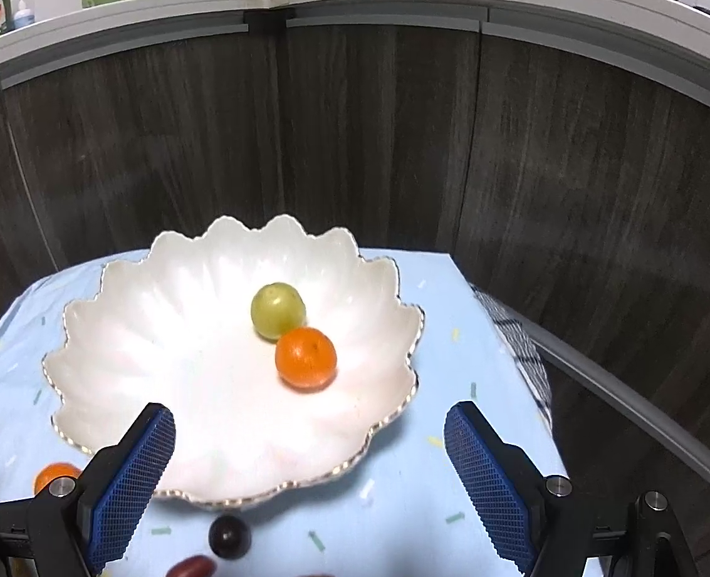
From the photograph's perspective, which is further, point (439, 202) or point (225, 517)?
point (439, 202)

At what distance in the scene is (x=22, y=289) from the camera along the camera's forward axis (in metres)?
0.435

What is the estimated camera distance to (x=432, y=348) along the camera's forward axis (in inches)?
13.30

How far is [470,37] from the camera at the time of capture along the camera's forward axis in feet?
1.105

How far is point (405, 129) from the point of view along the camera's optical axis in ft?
1.516

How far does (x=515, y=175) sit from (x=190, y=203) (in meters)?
0.503

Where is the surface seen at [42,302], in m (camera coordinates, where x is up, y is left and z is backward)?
(-0.014, 0.368, -0.351)

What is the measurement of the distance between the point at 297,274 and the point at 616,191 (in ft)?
1.063

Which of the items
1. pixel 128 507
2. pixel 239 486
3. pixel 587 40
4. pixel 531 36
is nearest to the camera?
pixel 128 507

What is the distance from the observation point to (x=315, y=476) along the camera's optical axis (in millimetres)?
182

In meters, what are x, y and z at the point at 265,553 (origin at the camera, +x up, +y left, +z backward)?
(-0.164, 0.051, -0.194)

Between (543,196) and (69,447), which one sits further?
(543,196)

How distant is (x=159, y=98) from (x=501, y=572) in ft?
2.195

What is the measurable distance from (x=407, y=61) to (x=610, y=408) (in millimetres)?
484

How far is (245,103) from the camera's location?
0.584 m

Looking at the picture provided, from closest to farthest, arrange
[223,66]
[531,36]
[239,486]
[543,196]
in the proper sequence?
[239,486] → [531,36] → [543,196] → [223,66]

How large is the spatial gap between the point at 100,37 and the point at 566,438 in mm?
846

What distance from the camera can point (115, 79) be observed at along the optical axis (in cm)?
41.1

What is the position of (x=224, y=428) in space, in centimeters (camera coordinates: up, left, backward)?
(-10.3, 9.4, -26.0)

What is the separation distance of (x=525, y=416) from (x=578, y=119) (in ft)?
0.894

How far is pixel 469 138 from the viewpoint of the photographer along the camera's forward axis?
0.403 metres

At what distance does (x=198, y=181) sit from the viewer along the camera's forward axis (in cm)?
59.4
